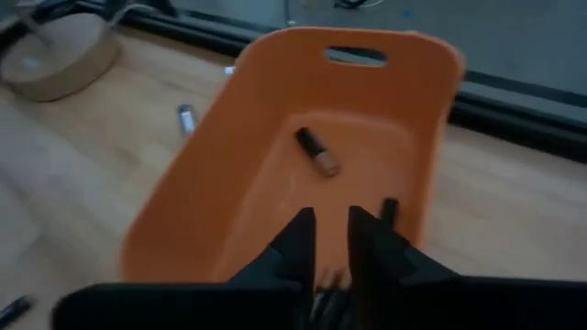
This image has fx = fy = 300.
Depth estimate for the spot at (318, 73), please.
0.239 m
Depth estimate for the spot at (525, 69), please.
1.329 m
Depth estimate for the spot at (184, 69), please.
0.357 m
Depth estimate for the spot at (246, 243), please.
0.220 m
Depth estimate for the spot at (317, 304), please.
0.184 m
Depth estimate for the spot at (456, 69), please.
0.181 m
